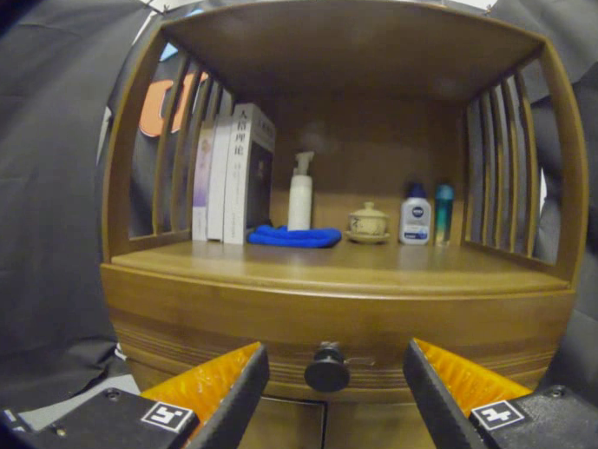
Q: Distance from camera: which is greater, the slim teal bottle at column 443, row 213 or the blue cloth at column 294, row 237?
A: The slim teal bottle.
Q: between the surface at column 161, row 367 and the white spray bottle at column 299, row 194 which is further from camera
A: The white spray bottle at column 299, row 194.
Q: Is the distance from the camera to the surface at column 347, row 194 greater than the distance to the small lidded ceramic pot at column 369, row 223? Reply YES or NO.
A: YES.
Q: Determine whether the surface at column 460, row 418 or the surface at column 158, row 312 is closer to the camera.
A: The surface at column 460, row 418.
